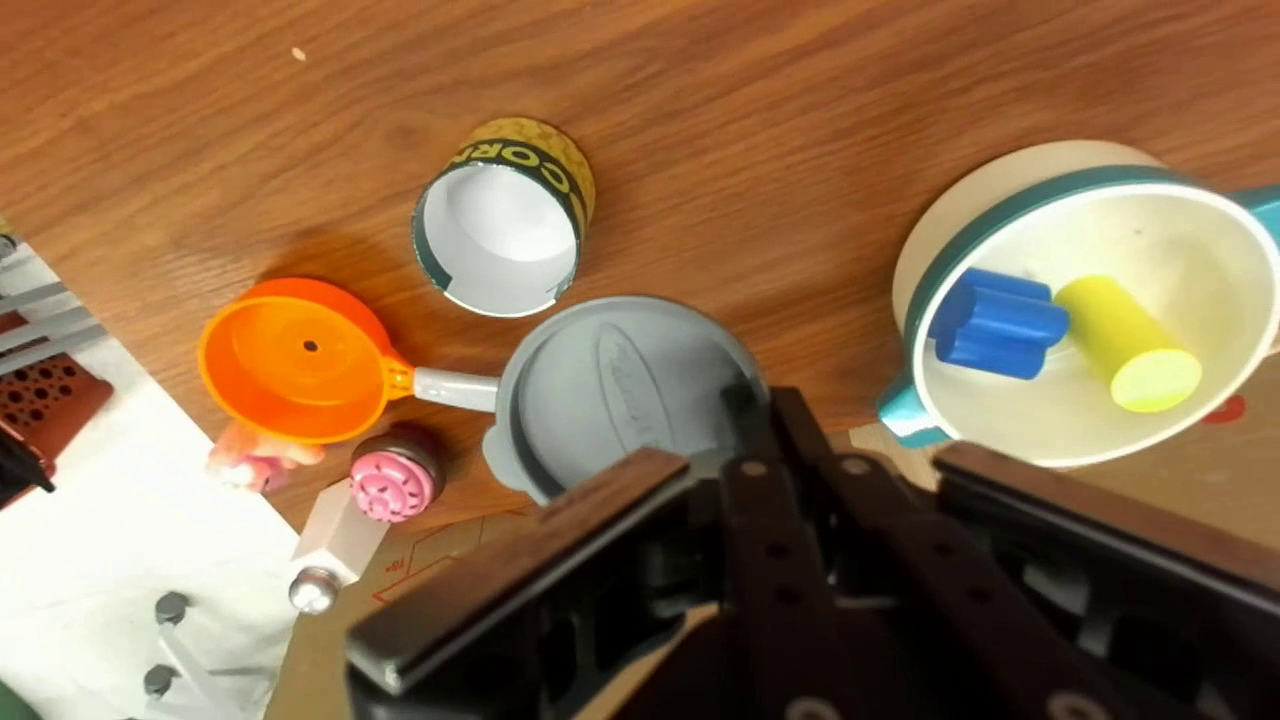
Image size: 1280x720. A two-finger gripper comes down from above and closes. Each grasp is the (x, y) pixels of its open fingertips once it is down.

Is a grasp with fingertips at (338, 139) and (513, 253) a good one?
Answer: No

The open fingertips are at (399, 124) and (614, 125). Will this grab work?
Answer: No

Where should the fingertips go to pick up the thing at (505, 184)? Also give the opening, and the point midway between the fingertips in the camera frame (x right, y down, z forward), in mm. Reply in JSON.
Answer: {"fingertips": [[418, 154], [604, 265]], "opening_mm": 84, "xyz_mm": [-49, -59, 292]}

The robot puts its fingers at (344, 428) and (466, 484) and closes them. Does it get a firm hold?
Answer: Yes

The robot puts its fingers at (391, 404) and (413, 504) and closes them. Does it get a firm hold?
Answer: Yes

